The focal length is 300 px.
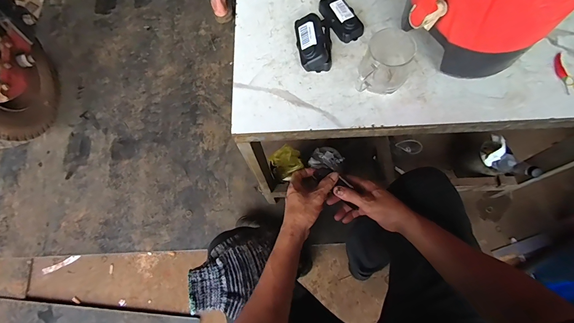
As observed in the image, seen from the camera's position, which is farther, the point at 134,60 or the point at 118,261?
the point at 134,60

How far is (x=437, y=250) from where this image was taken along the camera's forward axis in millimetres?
491

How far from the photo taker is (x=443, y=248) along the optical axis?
0.49m

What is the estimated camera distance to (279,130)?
538 mm

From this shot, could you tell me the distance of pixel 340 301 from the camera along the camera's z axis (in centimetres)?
96.6

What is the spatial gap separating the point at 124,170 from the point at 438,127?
3.588 feet

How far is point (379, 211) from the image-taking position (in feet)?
1.76

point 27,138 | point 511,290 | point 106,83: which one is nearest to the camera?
point 511,290

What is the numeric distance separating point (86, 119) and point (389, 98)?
121.5 centimetres

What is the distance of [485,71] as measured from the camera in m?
0.51

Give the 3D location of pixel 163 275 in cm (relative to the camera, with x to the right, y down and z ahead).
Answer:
(-42.7, 39.3, 104.8)

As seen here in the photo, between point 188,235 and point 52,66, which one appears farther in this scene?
point 52,66

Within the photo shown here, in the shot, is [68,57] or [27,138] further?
[68,57]

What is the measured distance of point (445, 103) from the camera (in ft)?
1.73

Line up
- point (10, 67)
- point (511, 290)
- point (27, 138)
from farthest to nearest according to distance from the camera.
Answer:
point (27, 138) > point (10, 67) > point (511, 290)

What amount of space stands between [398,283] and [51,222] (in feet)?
3.87

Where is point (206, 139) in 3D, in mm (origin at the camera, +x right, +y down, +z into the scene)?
(-317, -86, 1196)

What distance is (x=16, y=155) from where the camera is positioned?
1.21 m

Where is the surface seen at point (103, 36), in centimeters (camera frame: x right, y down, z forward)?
(-83.1, -56.7, 137.8)

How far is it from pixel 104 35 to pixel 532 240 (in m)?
1.83

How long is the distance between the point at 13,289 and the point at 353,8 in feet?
4.50

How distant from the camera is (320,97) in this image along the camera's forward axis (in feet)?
1.81

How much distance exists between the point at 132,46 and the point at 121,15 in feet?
0.65
